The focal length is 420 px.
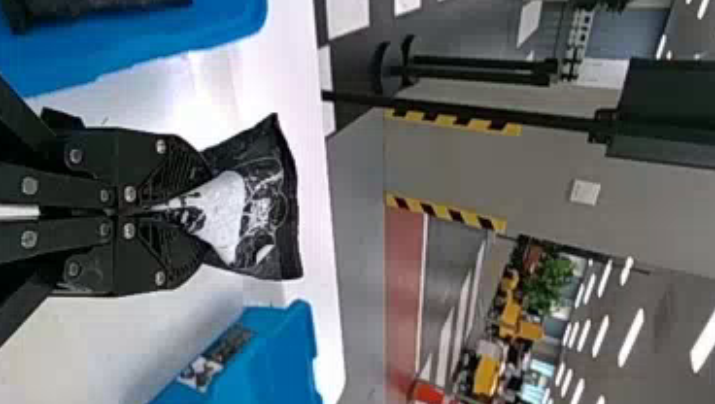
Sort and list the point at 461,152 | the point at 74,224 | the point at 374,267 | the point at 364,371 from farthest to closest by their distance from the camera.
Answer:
the point at 364,371
the point at 374,267
the point at 461,152
the point at 74,224

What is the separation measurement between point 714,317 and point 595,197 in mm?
3228

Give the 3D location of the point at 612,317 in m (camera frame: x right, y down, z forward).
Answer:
(4.691, 2.135, 7.770)

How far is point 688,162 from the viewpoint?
55.96 inches

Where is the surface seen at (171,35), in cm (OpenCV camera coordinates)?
(-12.6, -11.3, 28.2)

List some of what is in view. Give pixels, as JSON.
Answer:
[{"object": "packet", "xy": [257, 210]}]

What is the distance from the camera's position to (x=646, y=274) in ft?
22.253

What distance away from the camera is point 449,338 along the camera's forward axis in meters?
6.430

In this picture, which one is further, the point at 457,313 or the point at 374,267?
the point at 457,313

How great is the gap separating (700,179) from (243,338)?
2300 millimetres

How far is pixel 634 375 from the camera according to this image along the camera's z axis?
19.015 feet

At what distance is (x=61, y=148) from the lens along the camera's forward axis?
0.456ft

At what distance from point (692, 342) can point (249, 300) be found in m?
5.585

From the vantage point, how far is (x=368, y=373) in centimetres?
351.9

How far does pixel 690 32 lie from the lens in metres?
8.017

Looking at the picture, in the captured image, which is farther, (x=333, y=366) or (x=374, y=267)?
(x=374, y=267)

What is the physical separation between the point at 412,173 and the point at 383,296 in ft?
3.926

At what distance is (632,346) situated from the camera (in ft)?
20.266
